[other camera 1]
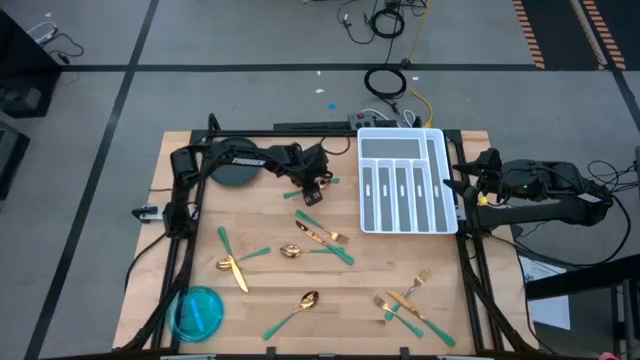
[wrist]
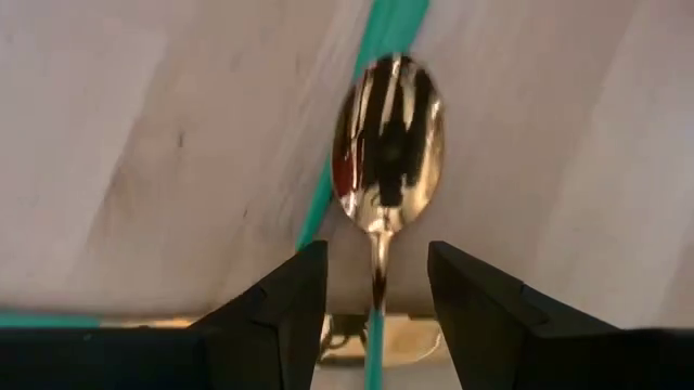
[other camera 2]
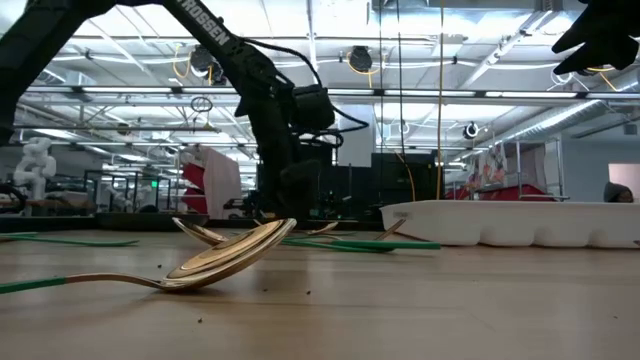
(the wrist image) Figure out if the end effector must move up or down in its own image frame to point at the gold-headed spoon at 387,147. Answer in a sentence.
In the wrist camera image, pointing straight at the gold-headed spoon at 387,147 requires the gripper to move up.
